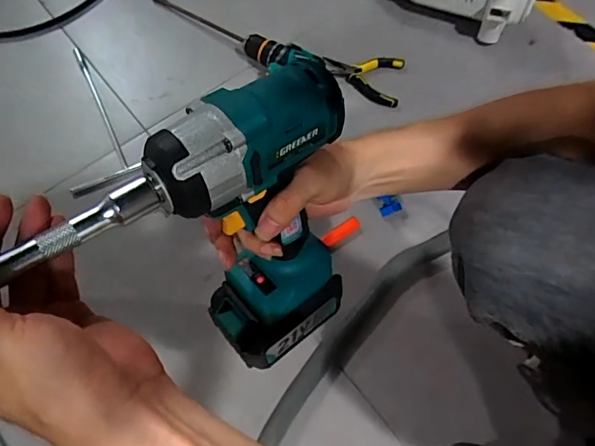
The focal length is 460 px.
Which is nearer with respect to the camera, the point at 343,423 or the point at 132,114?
the point at 343,423

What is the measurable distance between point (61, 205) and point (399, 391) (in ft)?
1.86

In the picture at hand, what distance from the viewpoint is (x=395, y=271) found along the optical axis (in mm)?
693

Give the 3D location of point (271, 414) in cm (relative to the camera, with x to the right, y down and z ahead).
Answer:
(-3.5, 24.9, 60.6)

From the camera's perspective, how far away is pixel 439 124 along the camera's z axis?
1.256 ft

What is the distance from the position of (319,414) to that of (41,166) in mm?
582

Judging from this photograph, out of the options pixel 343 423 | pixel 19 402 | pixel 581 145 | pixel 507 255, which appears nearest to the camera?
pixel 19 402

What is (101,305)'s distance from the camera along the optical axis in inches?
25.33

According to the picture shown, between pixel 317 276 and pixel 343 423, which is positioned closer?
pixel 317 276

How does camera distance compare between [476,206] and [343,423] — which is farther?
[343,423]

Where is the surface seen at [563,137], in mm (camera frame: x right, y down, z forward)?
(216, -70, 389)

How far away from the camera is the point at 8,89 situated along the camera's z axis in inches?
28.98

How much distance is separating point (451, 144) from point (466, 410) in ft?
1.40

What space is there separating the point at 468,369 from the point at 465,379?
0.050ft

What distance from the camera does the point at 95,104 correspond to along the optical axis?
2.455ft

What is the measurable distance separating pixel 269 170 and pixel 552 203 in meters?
0.19

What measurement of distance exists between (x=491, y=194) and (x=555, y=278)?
71 mm

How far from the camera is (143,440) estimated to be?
199 millimetres

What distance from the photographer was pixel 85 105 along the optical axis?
74.8 cm

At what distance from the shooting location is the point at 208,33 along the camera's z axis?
0.82 meters

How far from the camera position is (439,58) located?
0.86 metres

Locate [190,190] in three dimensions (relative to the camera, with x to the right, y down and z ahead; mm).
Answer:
(-60, -18, 248)

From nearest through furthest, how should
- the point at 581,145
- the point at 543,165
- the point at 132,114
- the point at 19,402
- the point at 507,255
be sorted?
the point at 19,402
the point at 507,255
the point at 543,165
the point at 581,145
the point at 132,114
